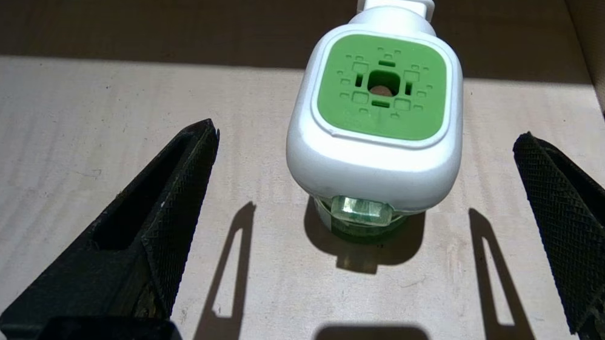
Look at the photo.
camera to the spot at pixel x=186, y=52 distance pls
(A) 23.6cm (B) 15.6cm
A
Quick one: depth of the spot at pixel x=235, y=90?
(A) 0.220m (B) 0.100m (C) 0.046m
A
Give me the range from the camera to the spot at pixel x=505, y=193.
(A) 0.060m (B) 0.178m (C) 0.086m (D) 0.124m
B
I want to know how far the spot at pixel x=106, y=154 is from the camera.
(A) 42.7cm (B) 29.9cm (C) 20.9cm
C
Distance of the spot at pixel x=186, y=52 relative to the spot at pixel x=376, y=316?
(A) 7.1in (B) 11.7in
A
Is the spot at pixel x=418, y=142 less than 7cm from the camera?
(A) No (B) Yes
A
